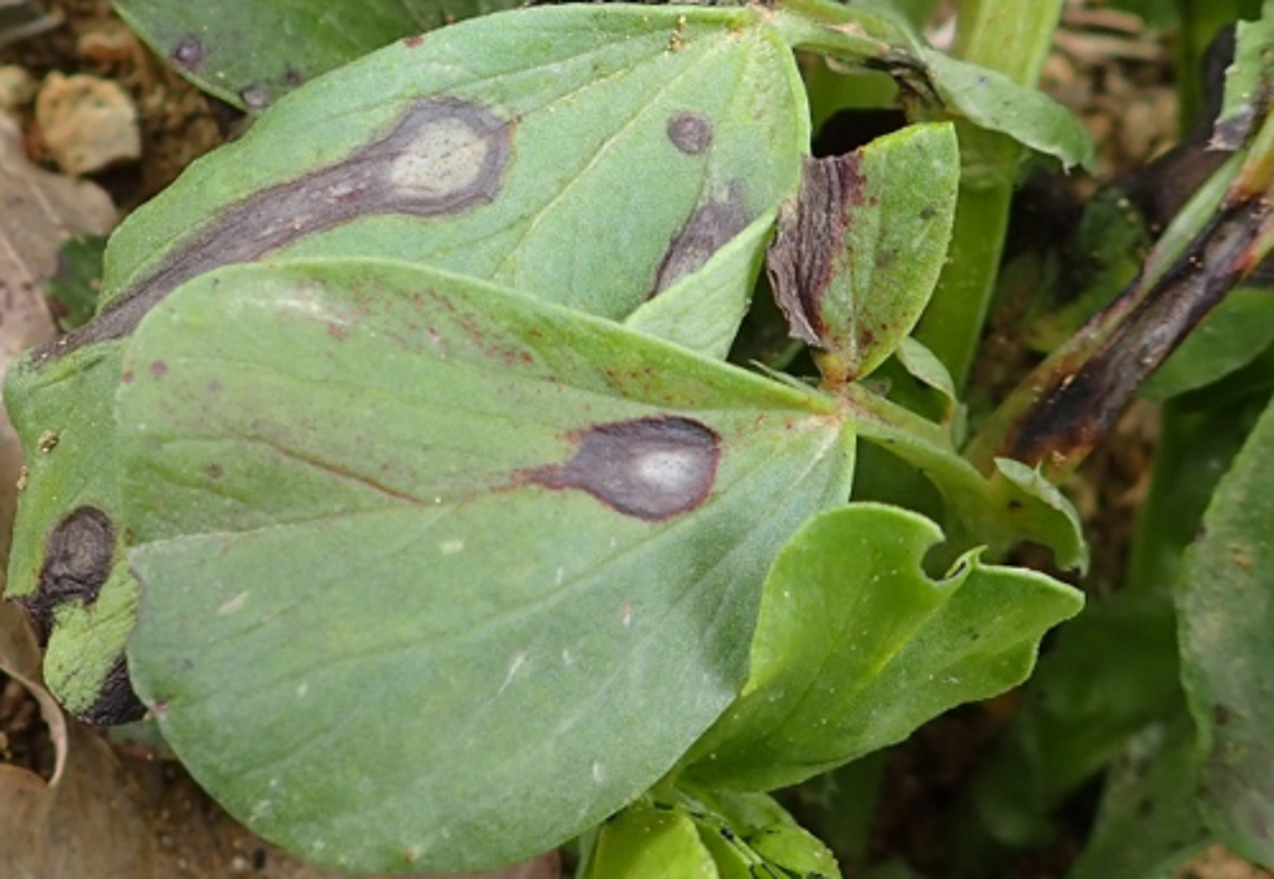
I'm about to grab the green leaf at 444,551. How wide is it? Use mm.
About 42 mm, judging by the image.
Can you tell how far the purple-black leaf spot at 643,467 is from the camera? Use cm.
Looks like 19.6 cm.
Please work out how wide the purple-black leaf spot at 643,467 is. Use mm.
About 8 mm across.
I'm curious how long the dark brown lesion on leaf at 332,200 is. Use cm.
around 4.2 cm
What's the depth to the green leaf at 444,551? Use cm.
Around 18.7 cm.
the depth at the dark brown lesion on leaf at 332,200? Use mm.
Looks like 206 mm.
